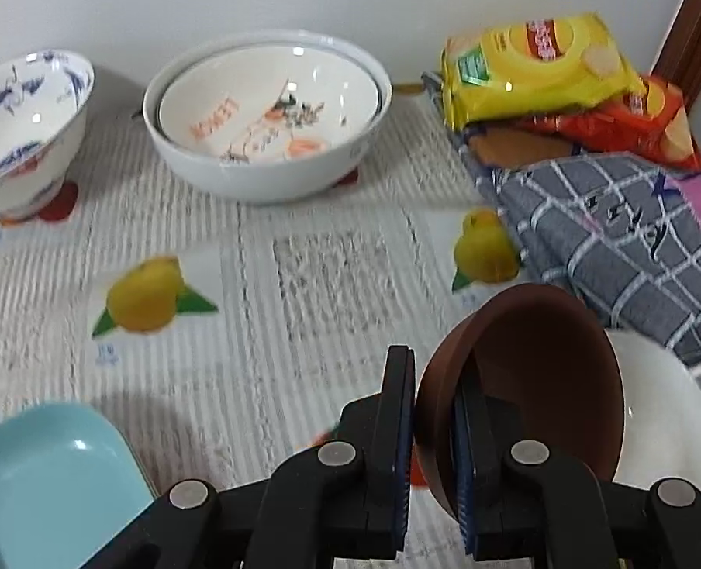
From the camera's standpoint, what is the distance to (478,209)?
357 millimetres

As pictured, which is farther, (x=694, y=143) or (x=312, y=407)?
(x=694, y=143)

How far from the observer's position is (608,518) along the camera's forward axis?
0.062 m

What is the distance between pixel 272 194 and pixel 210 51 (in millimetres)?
170

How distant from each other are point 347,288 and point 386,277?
2.9 cm

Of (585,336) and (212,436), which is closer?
(585,336)

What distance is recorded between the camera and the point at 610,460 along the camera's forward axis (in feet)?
0.349

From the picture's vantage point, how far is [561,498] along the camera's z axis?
0.062 m

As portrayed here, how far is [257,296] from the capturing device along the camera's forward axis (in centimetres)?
30.8

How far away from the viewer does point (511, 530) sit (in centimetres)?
6.4

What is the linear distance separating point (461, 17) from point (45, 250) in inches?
17.50

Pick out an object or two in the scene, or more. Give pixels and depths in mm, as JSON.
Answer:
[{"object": "tabletop", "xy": [320, 260], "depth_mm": 326}, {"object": "dark brown bowl", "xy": [537, 384], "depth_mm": 128}]

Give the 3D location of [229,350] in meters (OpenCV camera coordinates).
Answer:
(-0.075, 0.041, 0.287)

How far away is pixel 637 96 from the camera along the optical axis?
0.385 m

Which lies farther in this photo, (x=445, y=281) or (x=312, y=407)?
(x=445, y=281)

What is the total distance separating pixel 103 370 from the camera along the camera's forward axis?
0.887ft

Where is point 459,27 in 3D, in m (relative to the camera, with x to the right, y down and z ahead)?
(0.106, -0.266, 0.434)

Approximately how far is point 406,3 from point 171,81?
9.25 inches
